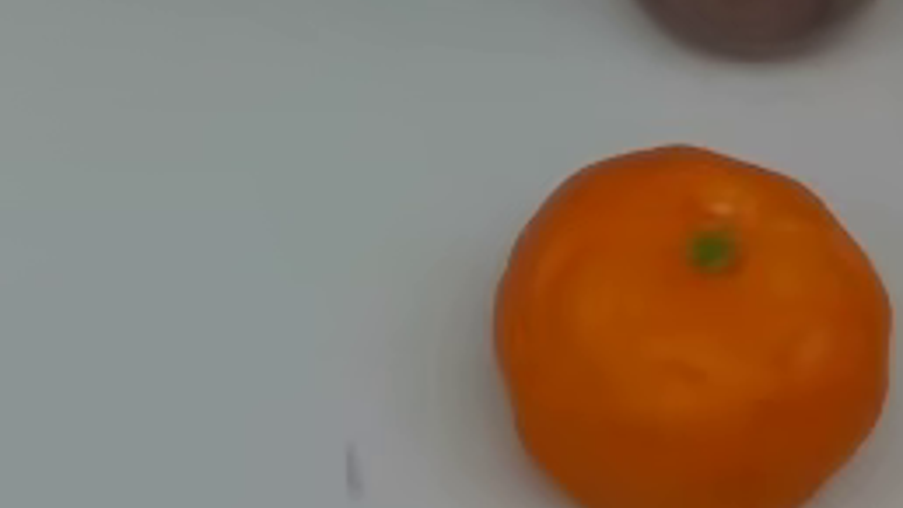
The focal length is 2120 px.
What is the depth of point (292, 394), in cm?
44.7
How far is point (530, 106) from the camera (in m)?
0.491
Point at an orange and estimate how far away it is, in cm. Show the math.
Pixel: (694, 341)
Edge pixels: (547, 203), (824, 480)
Apparent span = sqrt((824 - 547)^2 + (480 - 203)^2) = 392 px
True span ≈ 7.4 cm
Depth = focal length * true span / apparent span = 2120 * 7.4 / 392 = 40.0 cm
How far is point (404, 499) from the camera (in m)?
0.432
